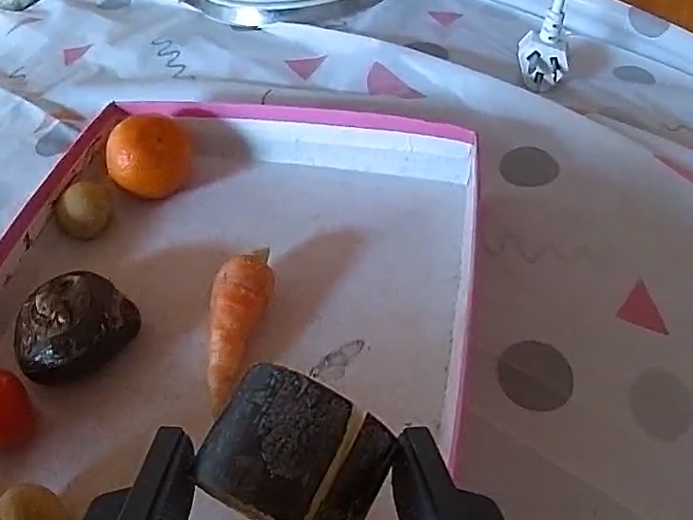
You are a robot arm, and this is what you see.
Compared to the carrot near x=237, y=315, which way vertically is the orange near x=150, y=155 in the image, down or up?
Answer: Up.
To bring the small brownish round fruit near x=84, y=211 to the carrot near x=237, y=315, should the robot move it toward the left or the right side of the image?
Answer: Right.
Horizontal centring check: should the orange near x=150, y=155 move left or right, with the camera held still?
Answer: Right.
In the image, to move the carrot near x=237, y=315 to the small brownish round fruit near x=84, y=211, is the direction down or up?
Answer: Up.
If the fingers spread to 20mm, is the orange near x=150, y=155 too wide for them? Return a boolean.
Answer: True
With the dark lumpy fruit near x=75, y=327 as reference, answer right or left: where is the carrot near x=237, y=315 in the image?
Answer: Right.
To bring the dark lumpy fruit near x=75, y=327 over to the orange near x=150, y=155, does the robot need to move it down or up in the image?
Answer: Up.
